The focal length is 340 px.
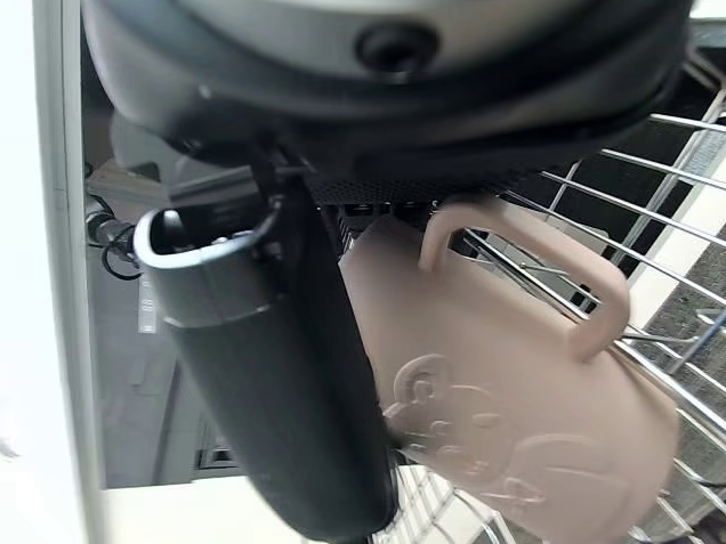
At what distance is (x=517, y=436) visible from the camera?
3.65 inches

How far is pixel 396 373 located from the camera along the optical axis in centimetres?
9.3

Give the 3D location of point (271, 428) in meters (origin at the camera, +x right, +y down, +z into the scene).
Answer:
(-0.017, 0.030, 0.064)

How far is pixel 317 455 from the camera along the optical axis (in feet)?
0.23

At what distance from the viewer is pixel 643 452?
0.10 m

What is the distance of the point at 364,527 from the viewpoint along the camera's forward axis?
82 mm

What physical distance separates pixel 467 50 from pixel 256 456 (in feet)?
0.25

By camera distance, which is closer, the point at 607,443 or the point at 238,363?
the point at 238,363

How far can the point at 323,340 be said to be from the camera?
6.4 centimetres

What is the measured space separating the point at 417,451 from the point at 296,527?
0.126 ft

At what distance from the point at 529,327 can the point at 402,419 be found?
45 mm

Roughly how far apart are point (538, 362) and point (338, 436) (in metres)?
0.06

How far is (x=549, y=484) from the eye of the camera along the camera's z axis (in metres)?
0.09

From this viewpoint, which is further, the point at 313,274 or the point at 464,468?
the point at 464,468

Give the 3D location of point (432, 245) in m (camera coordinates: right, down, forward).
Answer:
(0.019, -0.007, 0.093)

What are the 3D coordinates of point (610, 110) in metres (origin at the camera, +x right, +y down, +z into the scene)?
(0.037, -0.024, 0.052)

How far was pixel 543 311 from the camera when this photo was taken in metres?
0.10

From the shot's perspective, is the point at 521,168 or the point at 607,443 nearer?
the point at 521,168

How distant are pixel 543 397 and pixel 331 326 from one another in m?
0.07

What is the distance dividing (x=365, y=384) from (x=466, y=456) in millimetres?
44

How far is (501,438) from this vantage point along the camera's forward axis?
9.3 cm
